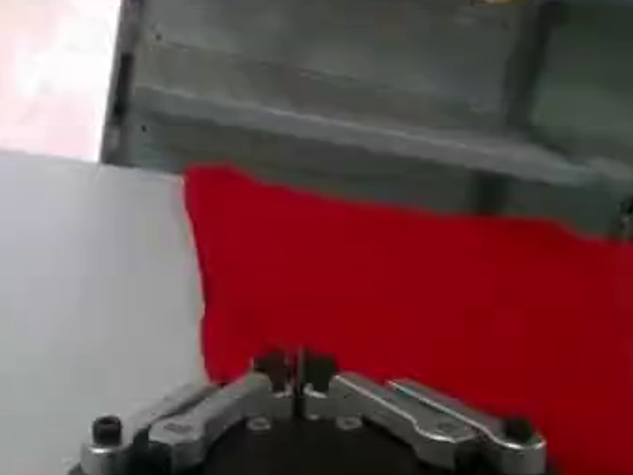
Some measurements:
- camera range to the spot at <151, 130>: 1.33 meters
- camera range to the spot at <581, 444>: 0.31 meters
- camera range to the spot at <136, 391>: 0.25 meters
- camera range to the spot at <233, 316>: 0.32 meters
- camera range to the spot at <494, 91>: 1.54 meters
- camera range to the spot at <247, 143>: 1.39 meters
